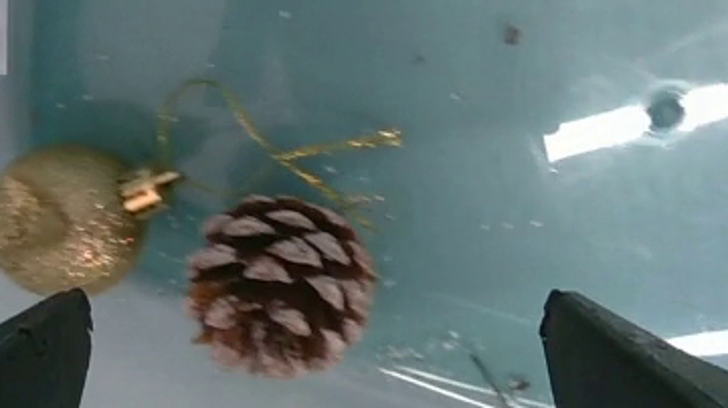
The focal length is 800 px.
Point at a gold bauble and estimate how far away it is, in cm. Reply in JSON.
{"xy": [65, 213], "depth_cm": 18.0}
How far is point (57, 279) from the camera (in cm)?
18.4
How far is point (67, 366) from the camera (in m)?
0.135
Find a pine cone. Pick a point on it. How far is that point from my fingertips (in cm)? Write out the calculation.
Where the fingertips would meet: pixel (315, 308), depth ≈ 14.9 cm
Pine cone: pixel (282, 279), depth ≈ 17.2 cm
Ahead = object depth - fingertip depth = 17.2 - 14.9 = 2.3 cm
Right of the fingertips ≈ -0.8 cm
Down from the fingertips ≈ -0.3 cm
Straight-line distance = sqrt(ahead^2 + right^2 + down^2) = sqrt(2.3^2 + (-0.8)^2 + (-0.3)^2) = 2.5 cm
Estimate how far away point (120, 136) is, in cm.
19.9
